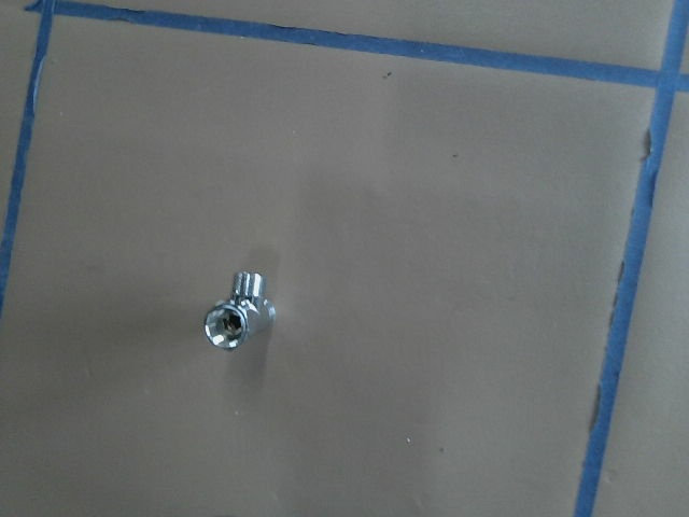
Query: What depth would a depth sensor at the camera report for pixel <631, 189> in mm?
Result: Estimated at 283 mm.
Query: Distance of pixel <273, 157> from the lens in mm?
Result: 316 mm.
Query: Less than 600 mm between the lens and pixel <237, 148>? Reply YES or NO.
Result: YES.
Query: Along the viewing direction, how far away is pixel <262, 248> in mm?
Result: Around 318 mm.
Query: Determine whether pixel <623, 321> or pixel <168, 473> is closer to the camera.
Result: Pixel <623, 321> is closest.
Query: depth of pixel <630, 439>
In mm, please.
Result: Depth: 284 mm.
